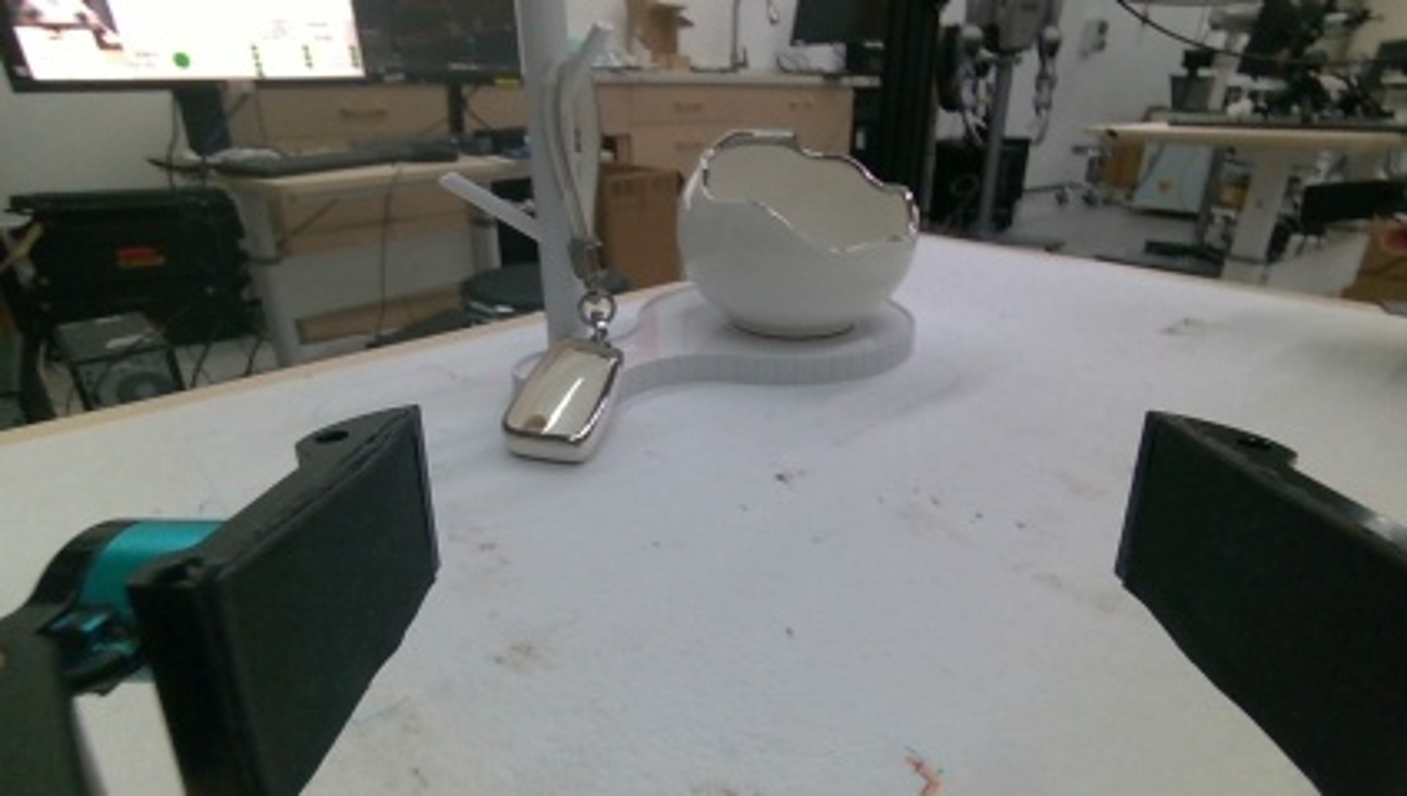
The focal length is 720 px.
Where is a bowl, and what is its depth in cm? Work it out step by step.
Pixel: (798, 286)
Edges: (682, 196), (896, 285)
Apparent size = √((896 − 682)² + (285 − 196)²) = 232 px
Actual size ≈ 12.5 cm
Distance = focal length × actual size ÷ apparent size = 720 × 12.5 ÷ 232 = 38.8 cm
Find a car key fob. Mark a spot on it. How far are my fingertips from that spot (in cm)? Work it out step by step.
Where the fingertips would meet: pixel (765, 445), depth ≈ 11.4 cm
Car key fob: pixel (555, 419), depth ≈ 30.4 cm
Forward = object depth − fingertip depth = 30.4 − 11.4 = 19.0 cm
Right of the fingertips ≈ -7.2 cm
Down from the fingertips ≈ 0.1 cm
Total distance = √(forward² + right² + down²) = √(19.0² + (-7.2)² + 0.1²) = 20.3 cm
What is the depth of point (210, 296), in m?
2.064
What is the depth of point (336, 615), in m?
0.067
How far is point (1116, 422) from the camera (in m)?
0.337
